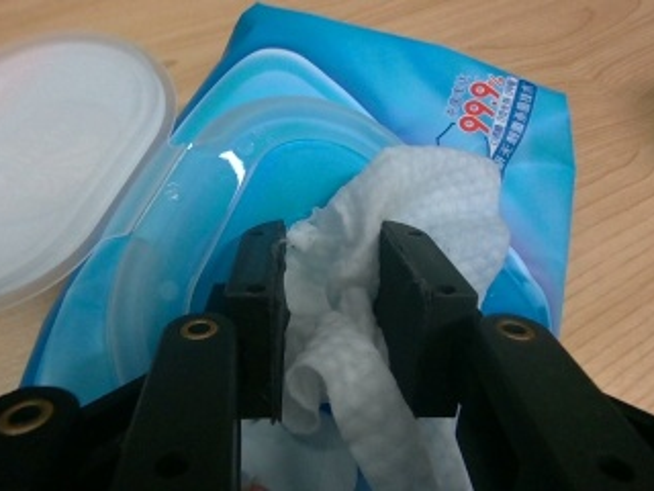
**I want the one farther from the camera, the blue wet-wipe pack at column 428, row 131 or the crumpled white wipe at column 344, row 271. Format: JSON**
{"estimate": "blue wet-wipe pack"}

**What's the distance between the crumpled white wipe at column 344, row 271 and the blue wet-wipe pack at column 428, row 131? (Unit: millimetres) Format: JSON**
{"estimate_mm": 56}

**Pixel column 25, row 305 and pixel column 503, row 54: which one is nearer to the camera? Format: JSON**
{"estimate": "pixel column 25, row 305"}

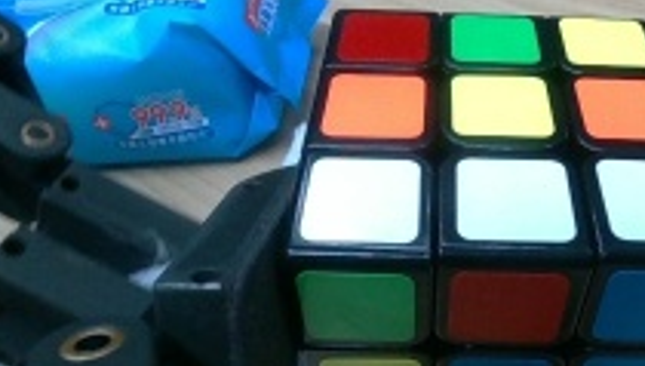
**I want the one farther from the camera, the scrambled puzzle cube at column 502, row 235 or pixel column 277, row 155. Format: JSON**
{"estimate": "pixel column 277, row 155"}

**What's the distance between the scrambled puzzle cube at column 502, row 235 and pixel column 391, row 266? (Unit: millimetres) Format: JSON**
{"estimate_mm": 13}

**Pixel column 474, row 115 and pixel column 167, row 183: which one is nearer to the camera? Format: JSON**
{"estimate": "pixel column 474, row 115"}

